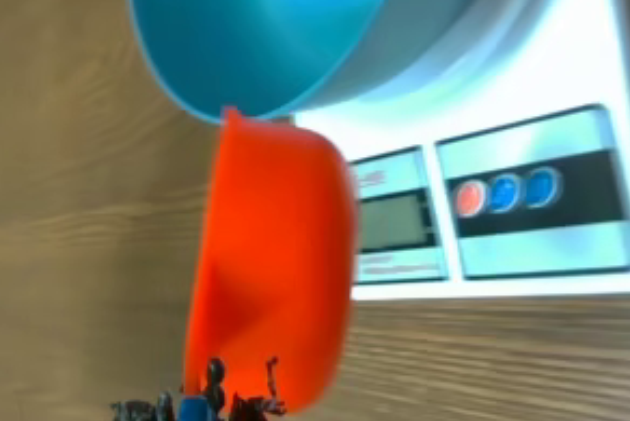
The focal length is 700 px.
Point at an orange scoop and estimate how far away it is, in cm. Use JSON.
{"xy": [275, 273], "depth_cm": 12.0}
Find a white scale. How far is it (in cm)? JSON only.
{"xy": [495, 145], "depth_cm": 25.7}
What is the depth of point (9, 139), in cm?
73.0
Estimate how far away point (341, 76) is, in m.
0.217
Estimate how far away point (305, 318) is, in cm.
12.0
